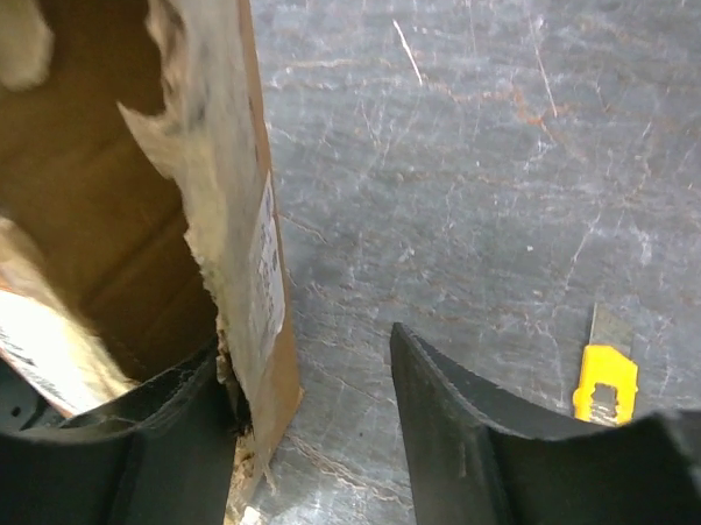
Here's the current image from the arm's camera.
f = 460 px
Question: From the camera's view, the space between the yellow utility knife near <603, 397> and the white label near <21, 327> lies on which side of the white label near <21, 327>, left or right?
Answer: right

Question: From the camera's view, which side of the yellow utility knife near <603, 397> faces away from the white label near <21, 327>, right or left, so a sideways reach there won't hit the white label near <21, 327>?
Answer: right

Question: If this were one lens of a stereo pair, which would show the larger disparity between left and right images: the white label near <21, 327> or the yellow utility knife near <603, 397>?
Answer: the white label

Question: Suppose we store range-from-camera for the yellow utility knife near <603, 397> and the white label near <21, 327>. Which gets the minimum of the two ranges, the white label near <21, 327> or the yellow utility knife near <603, 397>?
Answer: the white label

